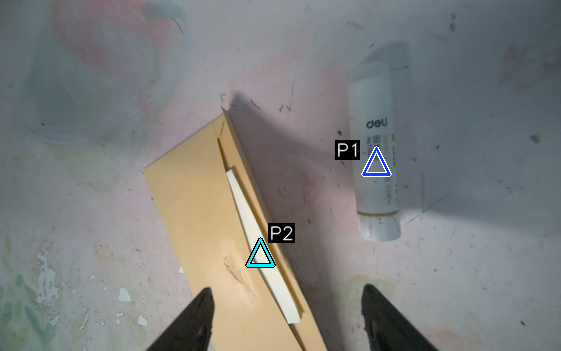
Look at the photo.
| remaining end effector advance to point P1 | 4.6 cm |
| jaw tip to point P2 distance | 7.9 cm |
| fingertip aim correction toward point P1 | Right 5.4 cm, up 4.7 cm |
